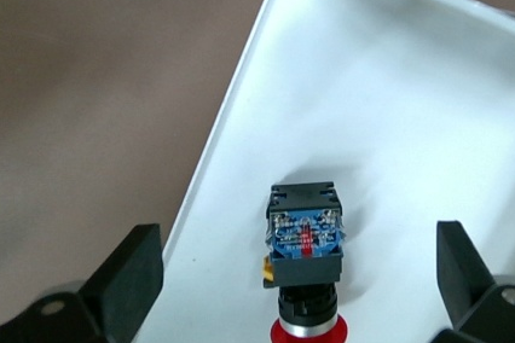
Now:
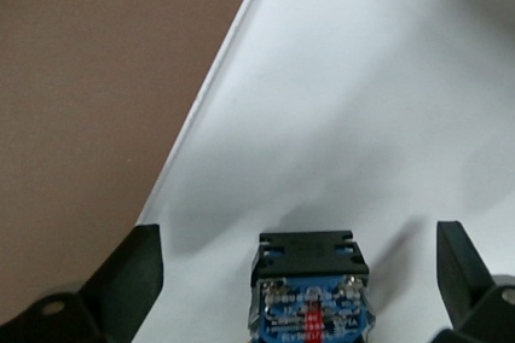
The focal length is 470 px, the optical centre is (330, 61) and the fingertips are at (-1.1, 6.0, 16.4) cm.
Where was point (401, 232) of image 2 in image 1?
[368, 181]
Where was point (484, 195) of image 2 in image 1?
[424, 154]
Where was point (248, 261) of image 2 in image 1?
[264, 202]
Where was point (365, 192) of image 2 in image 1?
[341, 155]
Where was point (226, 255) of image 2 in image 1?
[251, 199]
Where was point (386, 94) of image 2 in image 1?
[351, 91]
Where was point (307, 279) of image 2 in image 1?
[300, 212]
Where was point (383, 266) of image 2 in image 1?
[357, 204]
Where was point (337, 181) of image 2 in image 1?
[321, 149]
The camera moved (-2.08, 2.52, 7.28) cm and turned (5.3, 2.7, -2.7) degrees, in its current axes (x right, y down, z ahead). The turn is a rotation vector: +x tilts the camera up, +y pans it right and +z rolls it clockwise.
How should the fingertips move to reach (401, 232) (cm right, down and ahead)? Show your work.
Same point in image 1: (368, 181)
Lens distortion: small
With the camera's turn undone = (368, 181) rotated by (-5.3, -2.7, 2.7) degrees = (340, 229)
Parallax in x = 340 - 401 = -61 px
Pixels from centre = 340 - 330 = 10 px
Depth = (focal length × move right - pixels from centre × move ahead) / parallax = (470 × (-2.08) - 10 × 7.28) / (-61) = (-977.6 - 72.8) / (-61) = -1050.4 / (-61) = 17.2 cm
Right of the camera = (x - centre x) × depth / focal length = (401 - 330) × 17.2 / 470 = 2.6 cm
Down from the camera = (y - centre y) × depth / focal length = (232 - 61) × 17.2 / 470 = 6.3 cm
From the fingertips = (right, down, depth) - fingertips = (2.6, 6.3, 17.2) - (-1.1, 6.0, 16.4) = (3.7, 0.3, 0.8) cm
Would closing now pinch that exact spot? maybe
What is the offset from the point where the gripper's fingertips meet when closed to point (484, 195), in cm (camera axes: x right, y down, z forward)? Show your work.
Same point in image 1: (424, 154)
Lens distortion: small
With the camera's turn undone = (424, 154) rotated by (-5.3, -2.7, 2.7) degrees = (398, 203)
Parallax in x = 398 - 484 = -86 px
Pixels from centre = 398 - 330 = 68 px
Depth = (focal length × move right - pixels from centre × move ahead) / parallax = (470 × (-2.08) - 68 × 7.28) / (-86) = (-977.6 - 495.04) / (-86) = -1472.64 / (-86) = 17.1 cm
Right of the camera = (x - centre x) × depth / focal length = (484 - 330) × 17.1 / 470 = 5.6 cm
Down from the camera = (y - centre y) × depth / focal length = (195 - 61) × 17.1 / 470 = 4.9 cm
From the fingertips = (right, down, depth) - fingertips = (5.6, 4.9, 17.1) - (-1.1, 6.0, 16.4) = (6.7, -1.1, 0.7) cm
Would closing now pinch that exact spot? no
